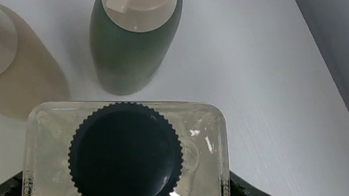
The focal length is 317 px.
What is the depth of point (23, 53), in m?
0.20
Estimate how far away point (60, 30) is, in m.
0.33
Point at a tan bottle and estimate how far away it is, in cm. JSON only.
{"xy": [6, 58], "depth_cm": 18.2}
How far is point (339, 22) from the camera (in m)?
0.34
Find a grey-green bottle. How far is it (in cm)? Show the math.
Location: (136, 33)
Edges: (93, 9), (181, 13)
Apparent span = sqrt((181 - 93)^2 + (13 - 9)^2) = 88 px
Physical span ≈ 5.7 cm
Distance = focal length * physical span / apparent span = 317 * 5.7 / 88 = 20.5 cm
